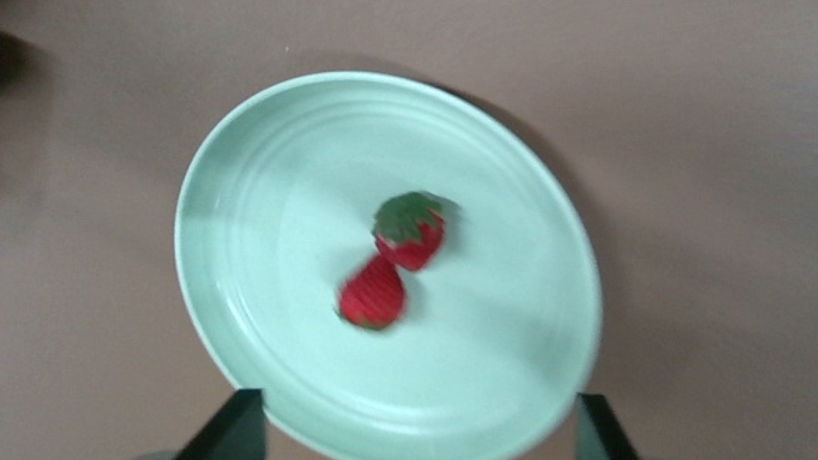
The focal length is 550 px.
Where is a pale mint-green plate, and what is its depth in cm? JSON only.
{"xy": [456, 390], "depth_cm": 27.5}
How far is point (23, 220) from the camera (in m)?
0.316
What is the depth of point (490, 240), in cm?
24.5
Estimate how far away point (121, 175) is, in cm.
28.7
